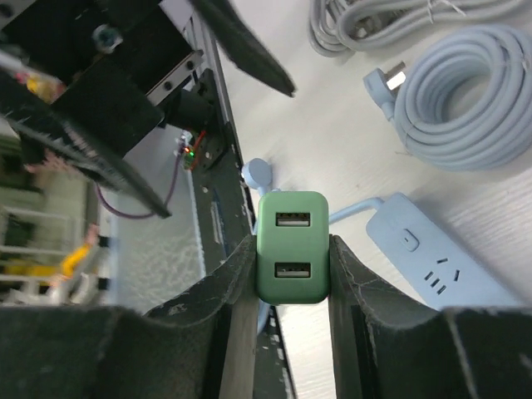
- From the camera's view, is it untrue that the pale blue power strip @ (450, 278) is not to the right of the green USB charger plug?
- yes
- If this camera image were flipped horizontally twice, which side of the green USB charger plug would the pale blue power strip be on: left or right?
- right
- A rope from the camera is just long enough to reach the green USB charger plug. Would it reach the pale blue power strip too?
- no
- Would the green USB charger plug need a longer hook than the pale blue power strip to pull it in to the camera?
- no
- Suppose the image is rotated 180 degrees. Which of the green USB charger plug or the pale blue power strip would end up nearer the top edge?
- the pale blue power strip
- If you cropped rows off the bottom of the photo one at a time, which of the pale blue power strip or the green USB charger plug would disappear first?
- the pale blue power strip
